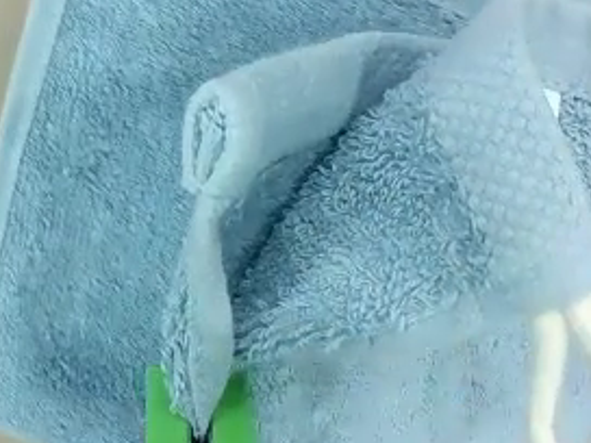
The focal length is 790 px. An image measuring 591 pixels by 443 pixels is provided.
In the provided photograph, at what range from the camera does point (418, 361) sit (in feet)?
0.59

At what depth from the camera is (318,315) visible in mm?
146

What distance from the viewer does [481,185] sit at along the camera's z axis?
5.37 inches

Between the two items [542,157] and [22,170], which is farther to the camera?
[22,170]

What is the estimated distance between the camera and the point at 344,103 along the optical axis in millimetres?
143

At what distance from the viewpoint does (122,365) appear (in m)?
0.19

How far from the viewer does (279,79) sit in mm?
134

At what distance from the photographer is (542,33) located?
145 mm

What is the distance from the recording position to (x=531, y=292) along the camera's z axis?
139 millimetres

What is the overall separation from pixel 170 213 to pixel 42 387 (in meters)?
0.06

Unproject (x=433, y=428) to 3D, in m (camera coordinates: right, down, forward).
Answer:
(0.035, 0.051, 0.189)

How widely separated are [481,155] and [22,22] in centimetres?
10.9

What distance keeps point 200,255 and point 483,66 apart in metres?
0.06

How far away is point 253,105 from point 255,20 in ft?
0.13

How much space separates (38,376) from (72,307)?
2.3 centimetres

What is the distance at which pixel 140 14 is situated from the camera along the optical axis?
162 mm

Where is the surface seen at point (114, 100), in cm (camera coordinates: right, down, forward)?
(-4.0, -2.7, 17.0)

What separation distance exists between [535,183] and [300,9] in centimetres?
6.2

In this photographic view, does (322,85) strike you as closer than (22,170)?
Yes

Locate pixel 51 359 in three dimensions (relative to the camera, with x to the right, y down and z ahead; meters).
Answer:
(-0.061, 0.036, 0.192)
